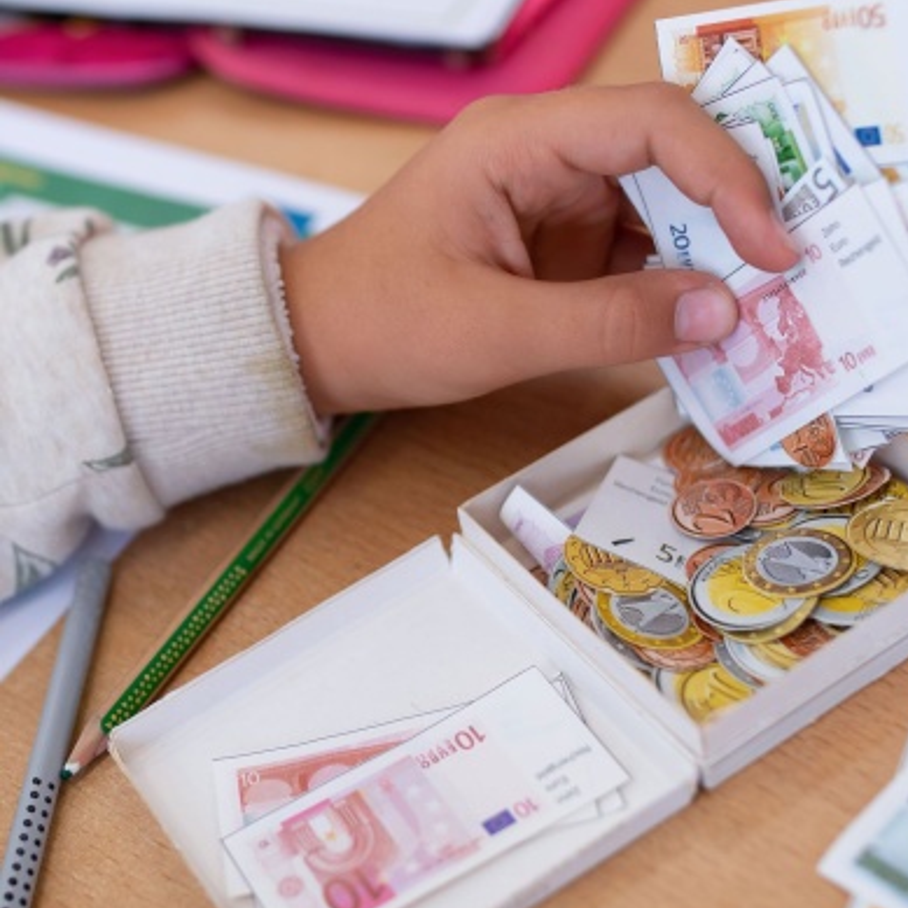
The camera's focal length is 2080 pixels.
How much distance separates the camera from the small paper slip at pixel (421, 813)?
About 14.5 in from the camera.
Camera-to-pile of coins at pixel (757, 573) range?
It's about 15.4 in away.
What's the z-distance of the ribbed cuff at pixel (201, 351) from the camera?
The depth is 17.7 in.
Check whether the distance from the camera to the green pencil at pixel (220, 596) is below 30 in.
yes
